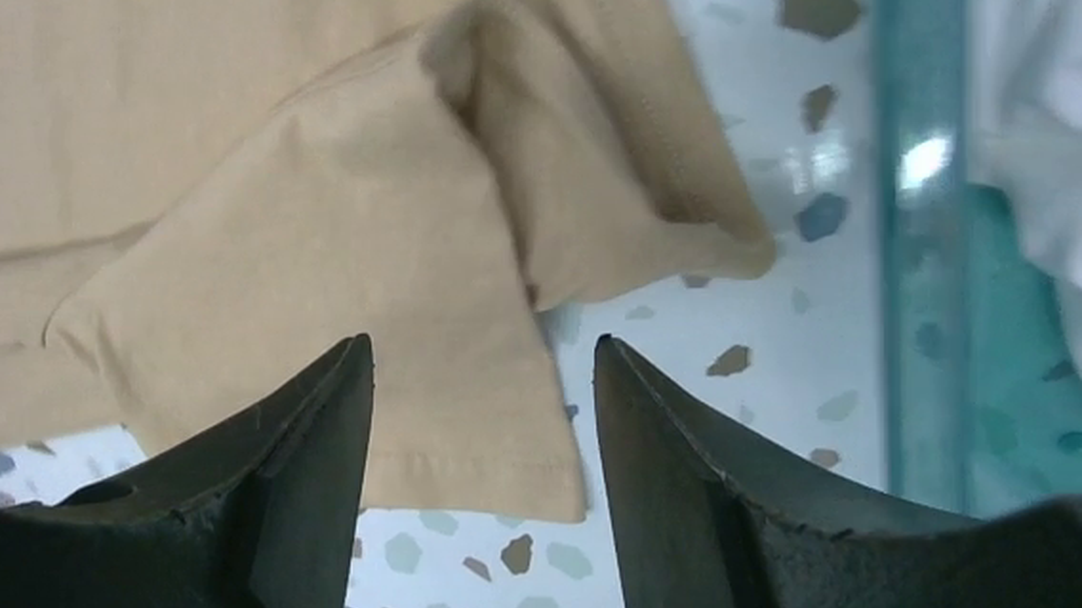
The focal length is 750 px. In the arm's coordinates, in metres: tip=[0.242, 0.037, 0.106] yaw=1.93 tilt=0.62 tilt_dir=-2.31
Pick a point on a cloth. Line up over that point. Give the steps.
Cloth: pixel (246, 79)
Where the gripper would land: (568, 234)
Gap right in the picture ≈ -0.113 m
Gap up in the picture ≈ 0.041 m
Picture right, in the arm's axes = (cos(yaw), sin(yaw)) = (cos(1.93), sin(1.93)) = (-0.352, 0.936)
Picture up, in the arm's axes = (-sin(yaw), cos(yaw)) = (-0.936, -0.352)
Move = gap right × picture right + gap up × picture up = -0.113 × (-0.352, 0.936) + 0.041 × (-0.936, -0.352) = (0.001, -0.120) m
New position = tip + move = (0.242, 0.037) + (0.001, -0.120) = (0.243, -0.083) m
Distance to move = √(0.001² + (-0.120)²) = 0.120 m
Lined up to begin with (within 0.02 m)? 0.120 ≥ 0.02, so no
